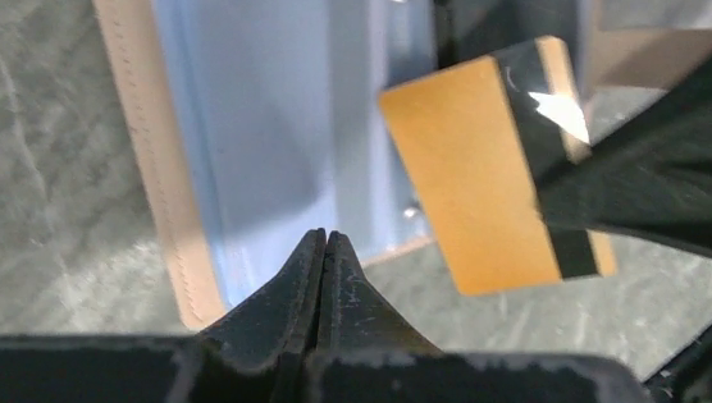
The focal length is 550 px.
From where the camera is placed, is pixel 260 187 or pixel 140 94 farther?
pixel 260 187

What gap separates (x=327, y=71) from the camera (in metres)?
0.16

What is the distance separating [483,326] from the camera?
0.775 feet

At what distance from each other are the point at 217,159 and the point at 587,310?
0.20m

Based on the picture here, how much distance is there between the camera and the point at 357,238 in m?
0.18

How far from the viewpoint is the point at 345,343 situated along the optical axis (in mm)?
77

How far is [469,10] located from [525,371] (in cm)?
15.5

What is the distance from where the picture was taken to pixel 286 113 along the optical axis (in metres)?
0.16

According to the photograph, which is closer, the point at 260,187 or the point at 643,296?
the point at 260,187

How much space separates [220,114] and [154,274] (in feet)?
0.17

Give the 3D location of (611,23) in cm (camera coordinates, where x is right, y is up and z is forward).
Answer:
(9.5, 6.6, 20.2)

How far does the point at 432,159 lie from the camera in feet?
0.56

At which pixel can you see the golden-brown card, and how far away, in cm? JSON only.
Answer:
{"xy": [483, 174], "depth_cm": 17.0}

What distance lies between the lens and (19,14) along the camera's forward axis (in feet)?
0.40

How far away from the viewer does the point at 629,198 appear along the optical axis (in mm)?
159

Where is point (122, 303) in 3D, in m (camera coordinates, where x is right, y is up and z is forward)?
(-0.068, -0.030, 0.161)

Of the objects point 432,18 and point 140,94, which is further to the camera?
point 432,18

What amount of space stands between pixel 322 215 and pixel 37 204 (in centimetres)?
7.8
